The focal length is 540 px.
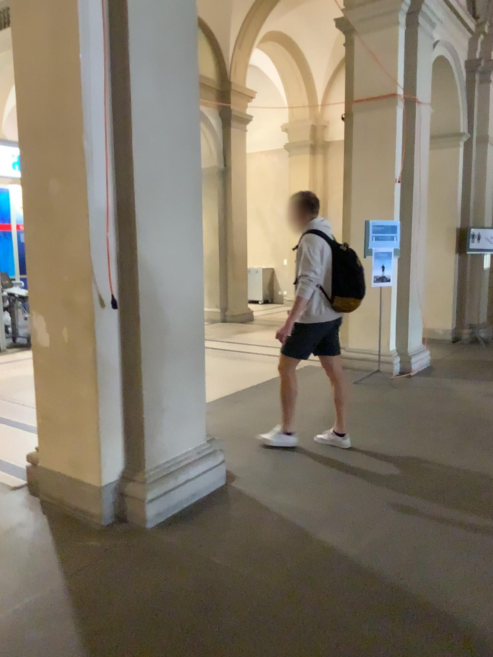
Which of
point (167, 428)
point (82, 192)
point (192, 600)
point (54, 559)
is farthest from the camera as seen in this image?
point (167, 428)

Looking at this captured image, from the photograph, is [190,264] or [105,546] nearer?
[105,546]

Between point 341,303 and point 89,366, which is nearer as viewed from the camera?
point 89,366

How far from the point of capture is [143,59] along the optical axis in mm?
2809

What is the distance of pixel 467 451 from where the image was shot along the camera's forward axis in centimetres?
399

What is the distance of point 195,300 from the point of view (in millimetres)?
3305

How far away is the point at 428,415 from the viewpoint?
476cm

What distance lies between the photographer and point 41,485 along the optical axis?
3332 mm

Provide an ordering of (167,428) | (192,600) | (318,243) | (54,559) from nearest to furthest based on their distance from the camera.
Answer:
(192,600) → (54,559) → (167,428) → (318,243)

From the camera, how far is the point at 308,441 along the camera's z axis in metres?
4.21

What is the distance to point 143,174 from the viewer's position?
2875 millimetres

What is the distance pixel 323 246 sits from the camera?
3850mm

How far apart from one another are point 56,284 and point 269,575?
1.86 m

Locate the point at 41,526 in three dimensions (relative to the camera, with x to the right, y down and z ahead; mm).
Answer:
(-1148, 1110, 3029)

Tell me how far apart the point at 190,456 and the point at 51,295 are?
1.27 m

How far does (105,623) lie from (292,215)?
9.24 feet

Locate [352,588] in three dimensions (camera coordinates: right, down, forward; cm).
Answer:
(47, 117, 243)

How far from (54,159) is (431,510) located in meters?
2.86

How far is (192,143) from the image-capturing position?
320 cm

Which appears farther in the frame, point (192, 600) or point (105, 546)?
point (105, 546)

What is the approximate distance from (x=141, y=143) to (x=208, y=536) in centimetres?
209

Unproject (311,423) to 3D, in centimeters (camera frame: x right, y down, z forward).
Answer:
(53, 81, 457)

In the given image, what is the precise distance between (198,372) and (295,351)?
86cm
